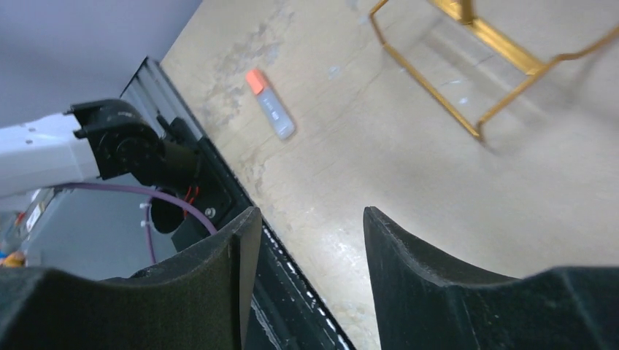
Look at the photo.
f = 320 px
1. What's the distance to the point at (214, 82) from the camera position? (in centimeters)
Somewhere near 48.1 cm.
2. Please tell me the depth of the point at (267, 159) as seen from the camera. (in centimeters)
Roughly 39.2 cm.
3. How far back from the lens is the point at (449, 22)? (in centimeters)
Its depth is about 31.1 cm.
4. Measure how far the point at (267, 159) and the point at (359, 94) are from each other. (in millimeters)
Best guess: 135 mm.
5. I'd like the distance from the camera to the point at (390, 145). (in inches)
It's roughly 12.4 in from the lens.
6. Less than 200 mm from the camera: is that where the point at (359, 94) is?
no
